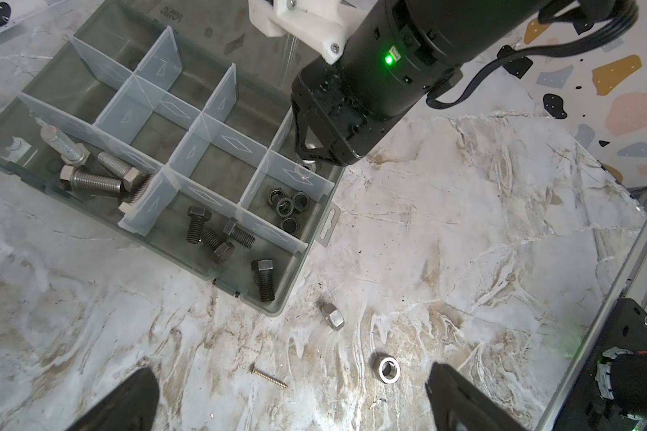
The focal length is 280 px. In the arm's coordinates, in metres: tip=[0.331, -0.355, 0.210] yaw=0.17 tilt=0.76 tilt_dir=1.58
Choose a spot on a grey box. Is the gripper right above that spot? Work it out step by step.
Grey box: at (157, 131)
Going straight down, the gripper lands at: (262, 337)
Error right in the image ≈ -0.125 m
Error up in the image ≈ 0.207 m
Image right, in the arm's axes = (cos(yaw), sin(yaw)) = (cos(0.17), sin(0.17)) = (0.986, 0.169)
Image up, in the arm's axes = (-sin(yaw), cos(yaw)) = (-0.169, 0.986)
Move = error right × image right + error up × image up = -0.125 × (0.986, 0.169) + 0.207 × (-0.169, 0.986) = (-0.158, 0.183) m
Target = tip + move = (0.331, -0.355) + (-0.158, 0.183) = (0.173, -0.172) m
Length of the move = √((-0.158)² + 0.183²) = 0.242 m
Lined up (within 0.02 m)? 0.242 ≥ 0.02, so no
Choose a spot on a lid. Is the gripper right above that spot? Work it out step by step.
Lid: at (179, 10)
Going straight down, the gripper lands at: (262, 337)
Error right in the image ≈ -0.116 m
Error up in the image ≈ 0.369 m
Image right, in the arm's axes = (cos(yaw), sin(yaw)) = (cos(0.17), sin(0.17)) = (0.986, 0.169)
Image up, in the arm's axes = (-sin(yaw), cos(yaw)) = (-0.169, 0.986)
Move = error right × image right + error up × image up = -0.116 × (0.986, 0.169) + 0.369 × (-0.169, 0.986) = (-0.177, 0.344) m
Target = tip + move = (0.331, -0.355) + (-0.177, 0.344) = (0.154, -0.011) m
Length of the move = √((-0.177)² + 0.344²) = 0.387 m
Lined up (within 0.02 m)? 0.387 ≥ 0.02, so no
